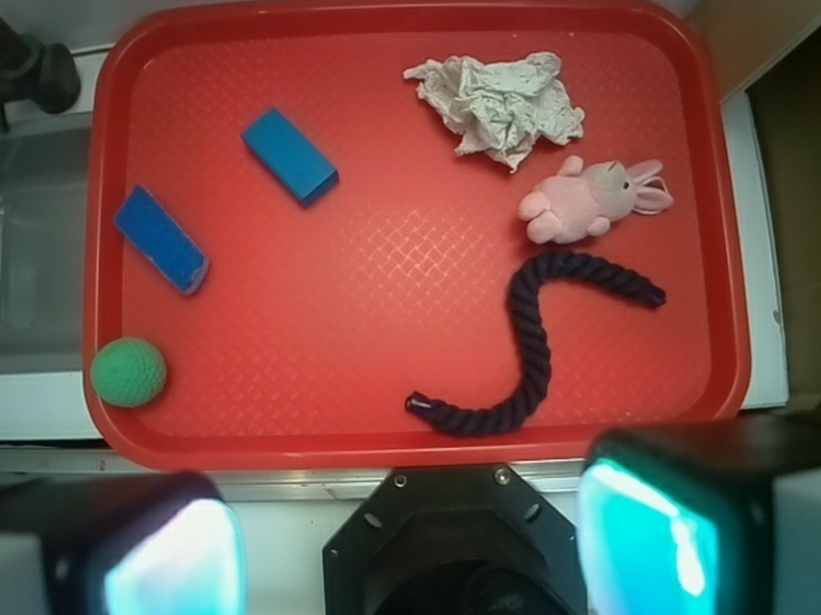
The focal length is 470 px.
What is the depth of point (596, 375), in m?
0.293
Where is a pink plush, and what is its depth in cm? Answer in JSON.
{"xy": [591, 203], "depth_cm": 27.0}
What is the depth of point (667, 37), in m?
0.306
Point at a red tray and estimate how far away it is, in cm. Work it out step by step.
Position in the image: (410, 444)
Opposite edges: (88, 240), (734, 221)
Apparent size = sqrt((734 - 88)**2 + (240 - 221)**2) = 646 px
True size ~ 40.9 cm
Distance from the camera = focal length * true size / apparent size = 470 * 40.9 / 646 = 29.8 cm
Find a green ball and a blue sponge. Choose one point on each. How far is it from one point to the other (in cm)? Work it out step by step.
Green ball: pixel (130, 373), depth ~ 26.7 cm
Blue sponge: pixel (163, 239), depth ~ 28.0 cm
Offset across the image ~ 8.1 cm
Depth offset = 28.0 - 26.7 = 1.3 cm
Total distance = sqrt(offset across the image**2 + depth offset**2) = sqrt(8.1**2 + 1.3**2) = 8.2 cm
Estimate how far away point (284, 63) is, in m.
0.305
